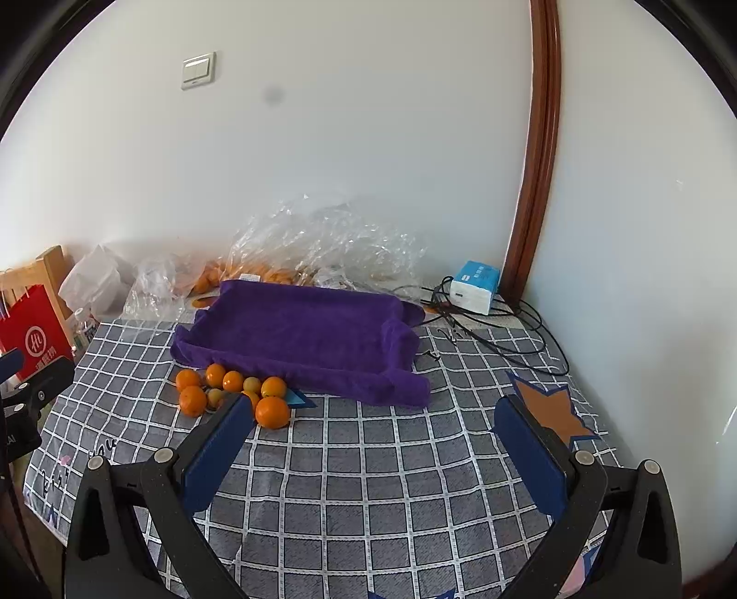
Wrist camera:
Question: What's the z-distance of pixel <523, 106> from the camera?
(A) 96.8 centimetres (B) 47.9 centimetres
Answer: B

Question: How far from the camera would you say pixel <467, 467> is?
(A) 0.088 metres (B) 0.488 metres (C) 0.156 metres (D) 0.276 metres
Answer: D

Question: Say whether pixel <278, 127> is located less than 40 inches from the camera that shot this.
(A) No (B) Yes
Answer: B

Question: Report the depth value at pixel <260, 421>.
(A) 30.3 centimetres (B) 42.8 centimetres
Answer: A

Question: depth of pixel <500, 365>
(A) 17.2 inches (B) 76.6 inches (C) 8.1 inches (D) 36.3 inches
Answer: A

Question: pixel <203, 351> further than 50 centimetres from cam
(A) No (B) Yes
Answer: A

